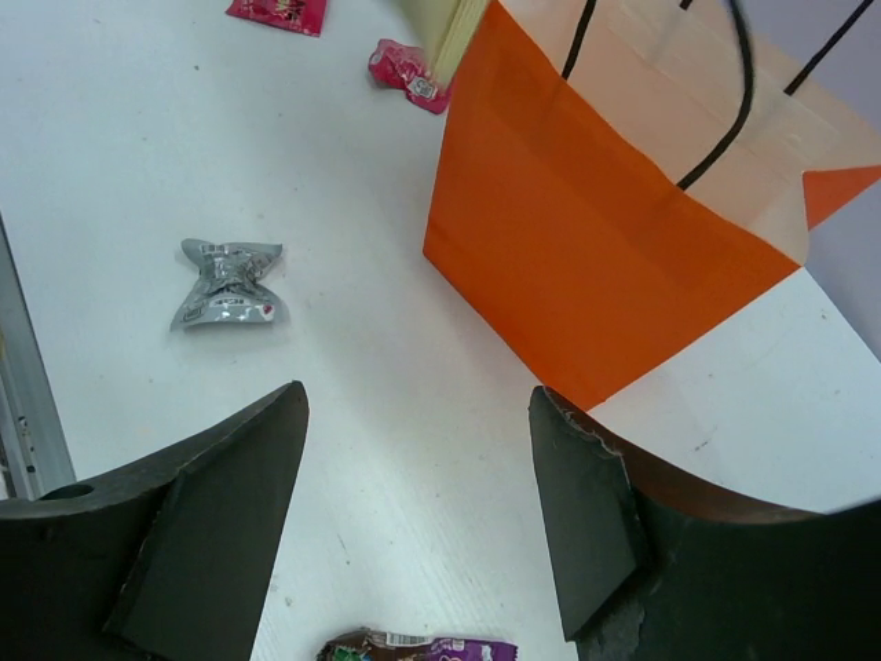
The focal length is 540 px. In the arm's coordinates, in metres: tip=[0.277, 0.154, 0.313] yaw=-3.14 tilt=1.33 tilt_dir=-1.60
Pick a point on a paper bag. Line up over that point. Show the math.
Paper bag: at (600, 267)
Spot straight below the gripper: (372, 522)
Error right in the image ≈ 0.117 m
Error up in the image ≈ 0.127 m
Image right, in the arm's axes = (cos(yaw), sin(yaw)) = (cos(-3.14), sin(-3.14)) = (-1.000, -0.002)
Image up, in the arm's axes = (-sin(yaw), cos(yaw)) = (0.002, -1.000)
Move = error right × image right + error up × image up = 0.117 × (-1.000, -0.002) + 0.127 × (0.002, -1.000) = (-0.117, -0.127) m
New position = tip + move = (0.277, 0.154) + (-0.117, -0.127) = (0.160, 0.027) m
Distance to move = √((-0.117)² + (-0.127)²) = 0.173 m
Lined up before moving (within 0.02 m)? 0.173 ≥ 0.02, so no
